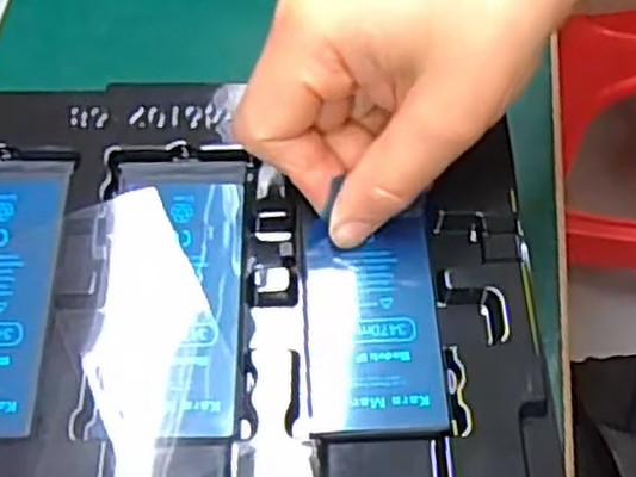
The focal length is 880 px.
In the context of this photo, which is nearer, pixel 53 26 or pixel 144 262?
pixel 144 262

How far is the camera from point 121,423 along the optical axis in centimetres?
26.2

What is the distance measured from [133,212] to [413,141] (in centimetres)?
9.9

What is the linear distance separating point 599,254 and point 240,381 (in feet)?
2.977

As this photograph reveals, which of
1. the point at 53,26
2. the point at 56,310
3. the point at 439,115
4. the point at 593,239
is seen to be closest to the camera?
the point at 439,115

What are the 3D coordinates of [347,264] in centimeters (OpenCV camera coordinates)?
(1.0, 0.8, 29.0)

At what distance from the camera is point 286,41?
0.833 ft

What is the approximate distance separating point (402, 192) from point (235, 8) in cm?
25.8

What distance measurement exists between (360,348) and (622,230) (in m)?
0.887

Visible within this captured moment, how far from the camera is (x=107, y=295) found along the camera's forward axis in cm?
28.4

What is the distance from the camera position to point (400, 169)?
26.7cm

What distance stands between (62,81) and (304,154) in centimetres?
24.0

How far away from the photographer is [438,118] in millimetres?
256

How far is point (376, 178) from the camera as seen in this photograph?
0.272 m

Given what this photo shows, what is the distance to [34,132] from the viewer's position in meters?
0.314

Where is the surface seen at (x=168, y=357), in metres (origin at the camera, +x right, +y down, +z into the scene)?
(-0.046, 0.037, 0.273)

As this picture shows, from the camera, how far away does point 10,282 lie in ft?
0.942

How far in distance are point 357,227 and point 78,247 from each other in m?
0.092

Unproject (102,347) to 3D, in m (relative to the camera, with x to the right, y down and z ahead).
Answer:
(-0.067, 0.034, 0.275)

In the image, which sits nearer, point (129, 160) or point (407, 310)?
point (407, 310)

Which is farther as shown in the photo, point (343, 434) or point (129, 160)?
point (129, 160)

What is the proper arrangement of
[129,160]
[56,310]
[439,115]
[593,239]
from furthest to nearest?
[593,239]
[129,160]
[56,310]
[439,115]

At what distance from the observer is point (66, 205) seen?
299mm
